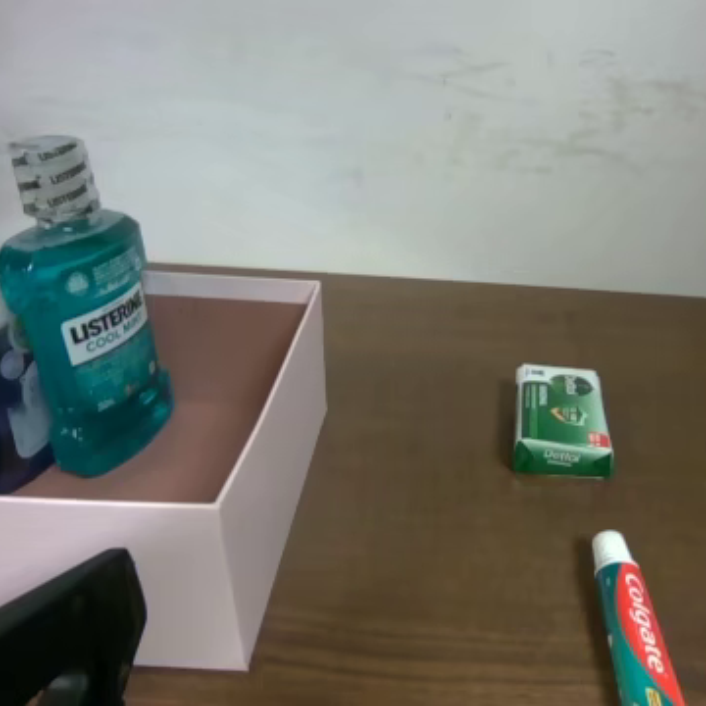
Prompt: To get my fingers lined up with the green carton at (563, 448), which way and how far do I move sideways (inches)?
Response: right: 2.6 in

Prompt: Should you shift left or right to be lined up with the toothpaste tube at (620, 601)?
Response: right

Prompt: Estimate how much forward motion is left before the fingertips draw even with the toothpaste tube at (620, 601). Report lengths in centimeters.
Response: 13.6 cm

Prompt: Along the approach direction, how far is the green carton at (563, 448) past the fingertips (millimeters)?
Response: 238 mm

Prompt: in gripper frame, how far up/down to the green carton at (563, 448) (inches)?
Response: down: 5.2 in

